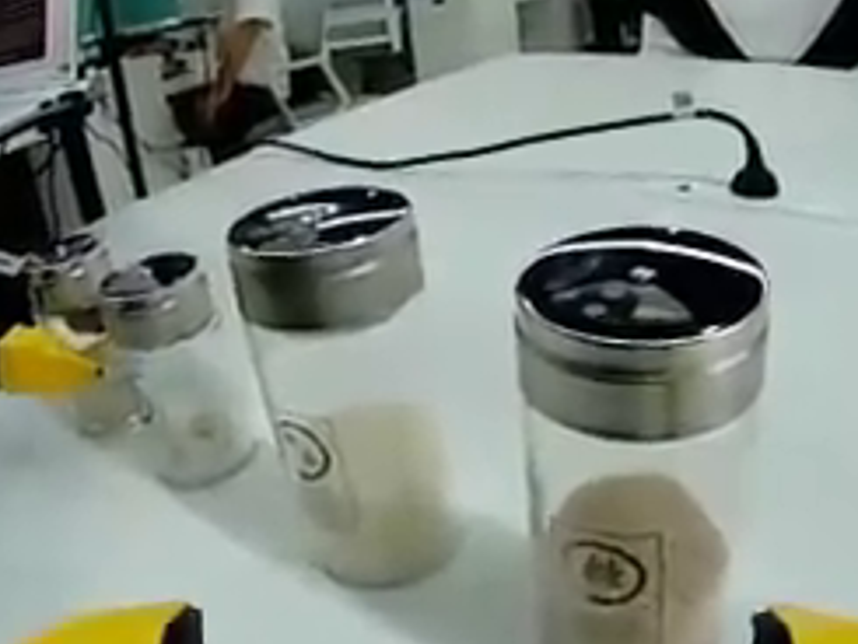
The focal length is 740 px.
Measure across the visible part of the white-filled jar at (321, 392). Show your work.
Real size: about 4.3 cm
Endpoints: (267, 400), (416, 379)
Apparent size = sqrt((416 - 267)^2 + (400 - 379)^2) = 150 px
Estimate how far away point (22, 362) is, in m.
0.276
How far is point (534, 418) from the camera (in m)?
0.152
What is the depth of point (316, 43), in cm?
248.2
